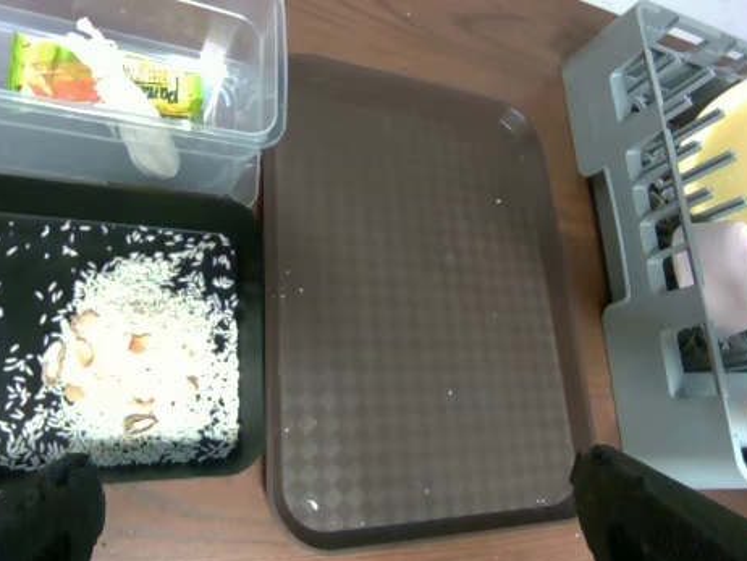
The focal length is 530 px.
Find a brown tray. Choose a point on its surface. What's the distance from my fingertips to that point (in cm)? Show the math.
Where the fingertips would meet: pixel (328, 477), depth ≈ 9.5 cm
Brown tray: pixel (429, 411), depth ≈ 42.4 cm
Forward = object depth - fingertip depth = 42.4 - 9.5 = 32.9 cm
Right of the fingertips ≈ 7.8 cm
Down from the fingertips ≈ 6.3 cm
Total distance = sqrt(forward^2 + right^2 + down^2) = sqrt(32.9^2 + 7.8^2 + 6.3^2) = 34.4 cm
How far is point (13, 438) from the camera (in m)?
0.314
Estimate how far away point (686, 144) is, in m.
0.585
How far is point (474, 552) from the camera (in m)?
0.408
